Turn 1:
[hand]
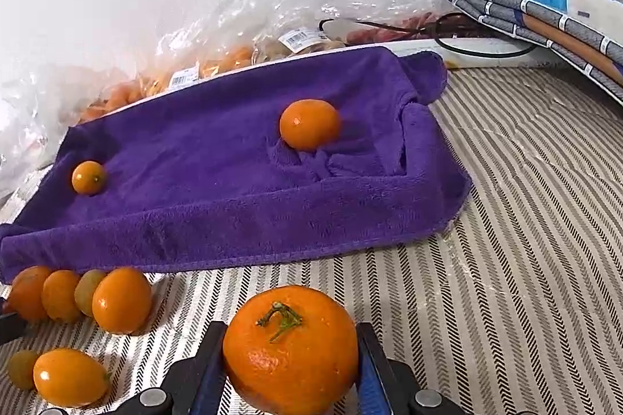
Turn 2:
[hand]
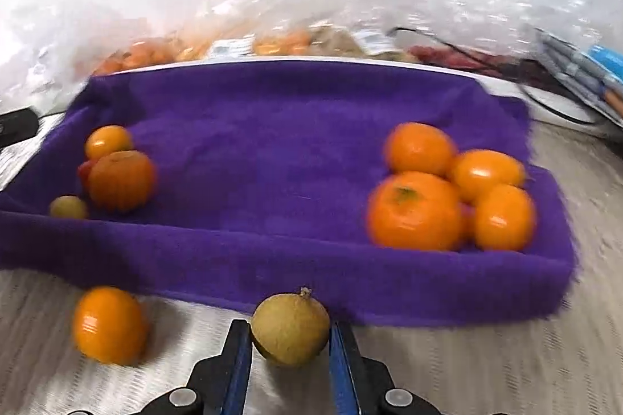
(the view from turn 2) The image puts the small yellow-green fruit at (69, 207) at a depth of 17.6 cm.
